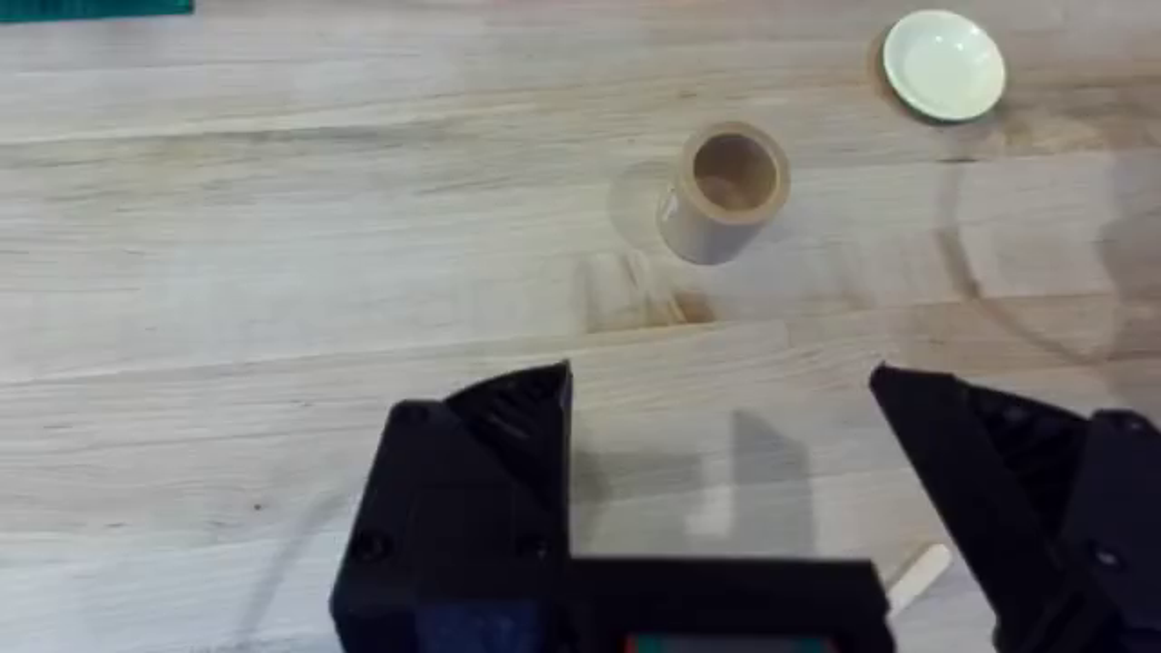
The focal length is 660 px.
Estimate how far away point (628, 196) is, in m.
0.39
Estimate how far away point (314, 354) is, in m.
0.35
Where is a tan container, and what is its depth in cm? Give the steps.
Location: (751, 184)
Edges: (691, 259), (756, 130)
Apparent size = √((756 - 691)² + (259 - 130)²) = 144 px
Actual size ≈ 7.6 cm
Distance = focal length × actual size / apparent size = 660 × 7.6 / 144 = 34.8 cm
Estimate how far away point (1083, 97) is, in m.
0.43
